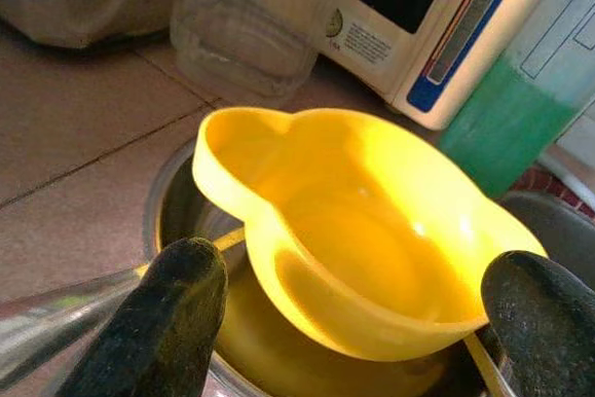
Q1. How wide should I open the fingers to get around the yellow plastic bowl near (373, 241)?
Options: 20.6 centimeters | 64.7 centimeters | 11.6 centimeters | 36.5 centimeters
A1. 11.6 centimeters

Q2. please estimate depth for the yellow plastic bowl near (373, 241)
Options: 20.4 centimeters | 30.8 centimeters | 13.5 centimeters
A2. 20.4 centimeters

